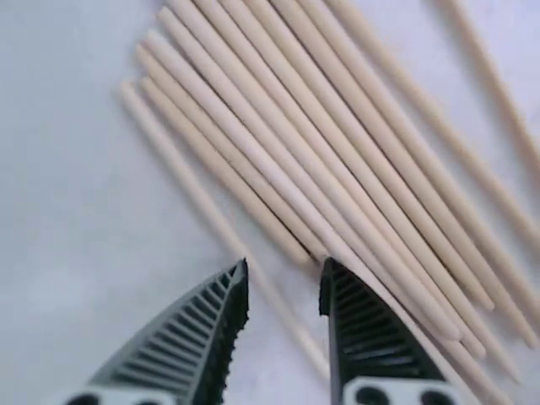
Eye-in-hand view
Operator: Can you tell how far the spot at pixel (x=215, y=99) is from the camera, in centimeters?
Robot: Approximately 13.4 centimeters.
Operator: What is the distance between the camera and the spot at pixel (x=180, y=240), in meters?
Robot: Approximately 0.145 meters.
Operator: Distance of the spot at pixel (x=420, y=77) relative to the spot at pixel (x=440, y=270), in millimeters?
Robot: Approximately 71 millimeters.
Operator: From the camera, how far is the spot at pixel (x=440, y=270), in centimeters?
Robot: Approximately 14.5 centimeters.
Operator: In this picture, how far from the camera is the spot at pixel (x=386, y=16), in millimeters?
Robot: Approximately 131 millimeters.
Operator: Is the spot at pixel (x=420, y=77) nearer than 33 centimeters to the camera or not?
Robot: Yes.
